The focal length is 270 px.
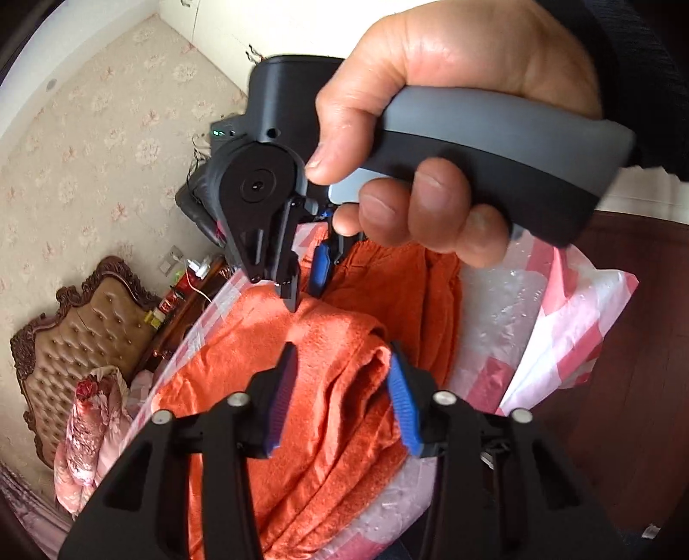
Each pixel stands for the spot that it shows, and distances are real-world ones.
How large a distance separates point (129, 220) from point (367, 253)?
1660 mm

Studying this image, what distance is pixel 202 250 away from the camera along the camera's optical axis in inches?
58.54

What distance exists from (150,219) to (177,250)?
0.273 m

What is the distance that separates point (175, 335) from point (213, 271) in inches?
14.18

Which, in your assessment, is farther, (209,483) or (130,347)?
(130,347)

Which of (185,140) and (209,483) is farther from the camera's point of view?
(185,140)

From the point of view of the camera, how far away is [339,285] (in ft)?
0.894

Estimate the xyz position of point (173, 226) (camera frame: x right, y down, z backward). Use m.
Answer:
(-1.047, -0.352, -1.370)

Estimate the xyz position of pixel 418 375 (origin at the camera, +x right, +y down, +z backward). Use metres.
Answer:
(0.027, 0.033, -0.090)

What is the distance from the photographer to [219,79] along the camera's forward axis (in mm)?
1334

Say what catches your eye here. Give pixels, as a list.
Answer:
- pants (336, 366)

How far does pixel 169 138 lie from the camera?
1.251 m

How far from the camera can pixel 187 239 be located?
1427 mm

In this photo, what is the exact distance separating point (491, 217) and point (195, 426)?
0.368 ft

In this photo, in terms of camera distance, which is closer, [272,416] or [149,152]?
[272,416]

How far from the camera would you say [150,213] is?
1.274m

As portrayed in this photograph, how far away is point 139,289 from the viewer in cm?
123.8

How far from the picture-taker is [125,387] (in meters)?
1.015
